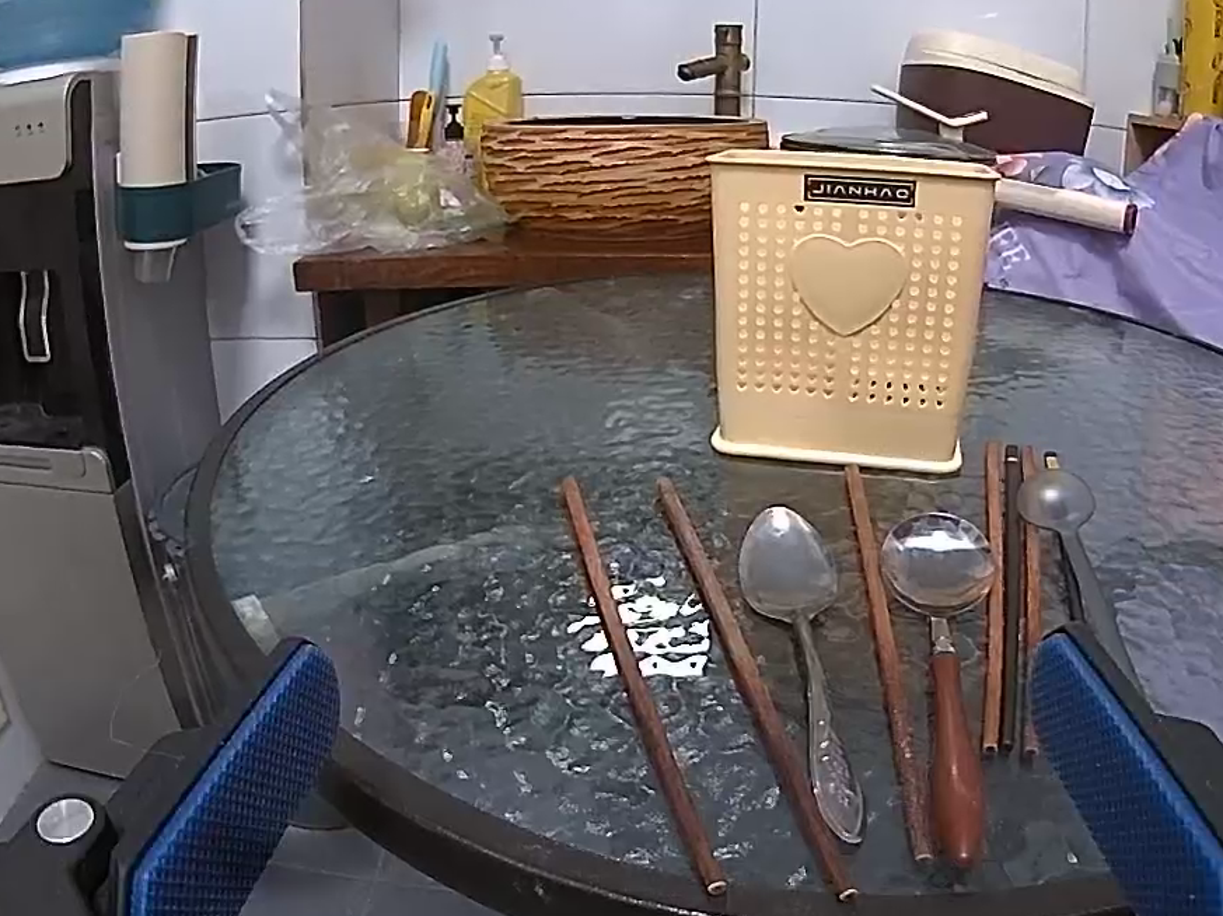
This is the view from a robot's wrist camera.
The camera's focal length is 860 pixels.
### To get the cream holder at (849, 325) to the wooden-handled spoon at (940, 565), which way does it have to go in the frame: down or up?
Down.

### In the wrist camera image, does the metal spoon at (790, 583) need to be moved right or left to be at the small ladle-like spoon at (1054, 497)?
Right.

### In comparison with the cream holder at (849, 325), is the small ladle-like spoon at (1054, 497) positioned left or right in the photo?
Right.

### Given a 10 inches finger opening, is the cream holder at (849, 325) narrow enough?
Yes.

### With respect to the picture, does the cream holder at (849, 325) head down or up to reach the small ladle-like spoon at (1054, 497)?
Down.

